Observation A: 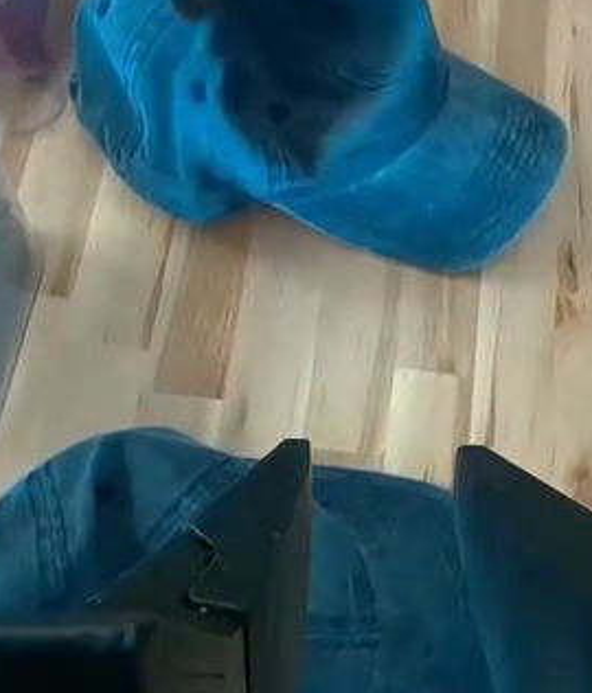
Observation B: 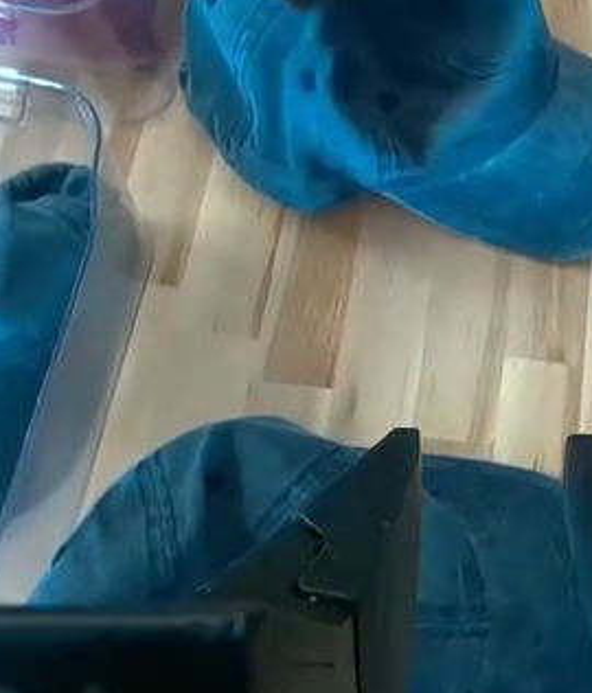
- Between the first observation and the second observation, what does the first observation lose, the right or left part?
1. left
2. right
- 1.
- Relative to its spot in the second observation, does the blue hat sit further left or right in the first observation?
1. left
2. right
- 1.
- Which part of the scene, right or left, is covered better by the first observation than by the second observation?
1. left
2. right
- 2.
